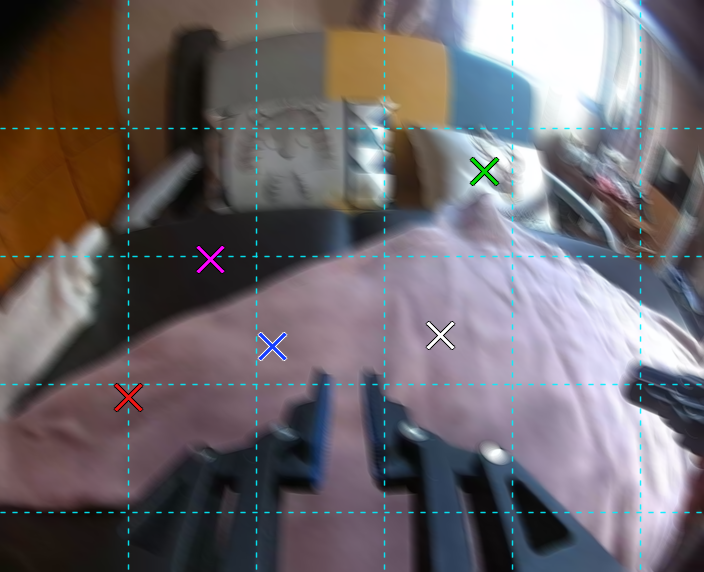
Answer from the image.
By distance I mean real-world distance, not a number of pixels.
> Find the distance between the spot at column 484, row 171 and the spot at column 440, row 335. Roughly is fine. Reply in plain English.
The estimated distance from the spot at column 440, row 335 to the spot at column 484, row 171 is 0.64 meters.
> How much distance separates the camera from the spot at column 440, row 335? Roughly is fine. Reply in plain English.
In this image, the depth of the spot at column 440, row 335 is roughly 0.21 meters.
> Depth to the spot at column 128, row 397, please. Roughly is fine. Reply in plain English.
The distance from the camera to the spot at column 128, row 397 is 0.16 meters.
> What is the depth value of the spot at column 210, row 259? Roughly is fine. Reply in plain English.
The camera sees the spot at column 210, row 259 at a depth of 0.28 meters.
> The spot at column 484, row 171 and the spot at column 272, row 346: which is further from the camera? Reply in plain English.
Given the spot at column 484, row 171 and the spot at column 272, row 346, the farther one from the lens is the spot at column 484, row 171.
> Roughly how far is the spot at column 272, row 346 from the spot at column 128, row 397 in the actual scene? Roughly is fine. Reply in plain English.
The 3D distance between the spot at column 272, row 346 and the spot at column 128, row 397 comes to 0.13 meters.
